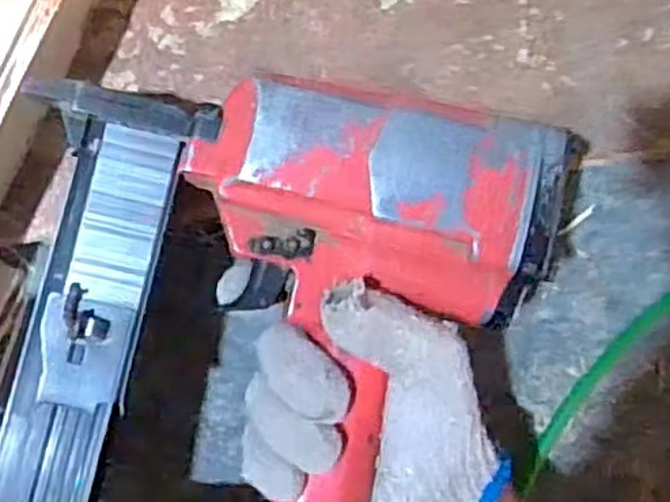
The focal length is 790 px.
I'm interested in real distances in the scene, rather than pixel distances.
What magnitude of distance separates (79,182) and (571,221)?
264 mm

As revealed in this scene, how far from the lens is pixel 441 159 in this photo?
0.336 m

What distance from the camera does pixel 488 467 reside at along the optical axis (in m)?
0.353

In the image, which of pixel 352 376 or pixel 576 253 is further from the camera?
pixel 576 253

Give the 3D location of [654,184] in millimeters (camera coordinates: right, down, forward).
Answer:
(174, -37, 438)

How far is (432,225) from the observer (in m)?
0.339

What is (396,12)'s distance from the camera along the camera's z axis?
0.418 m

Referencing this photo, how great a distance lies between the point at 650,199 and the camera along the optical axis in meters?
0.440

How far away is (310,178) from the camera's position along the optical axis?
13.10 inches

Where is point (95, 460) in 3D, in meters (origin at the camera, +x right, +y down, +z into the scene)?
(-0.103, 0.089, 0.339)

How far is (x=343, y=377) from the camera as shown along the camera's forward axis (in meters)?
0.337

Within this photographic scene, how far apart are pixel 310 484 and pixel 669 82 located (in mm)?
281

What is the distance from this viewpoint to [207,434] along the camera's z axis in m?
0.434

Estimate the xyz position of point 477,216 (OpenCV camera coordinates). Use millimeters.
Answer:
(60, -15, 337)

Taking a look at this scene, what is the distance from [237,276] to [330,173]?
0.216 feet

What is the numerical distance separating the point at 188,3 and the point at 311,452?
237 mm

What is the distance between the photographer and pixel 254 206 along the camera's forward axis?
337 mm

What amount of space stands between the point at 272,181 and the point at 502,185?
0.097 metres

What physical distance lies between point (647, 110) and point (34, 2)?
31.4cm
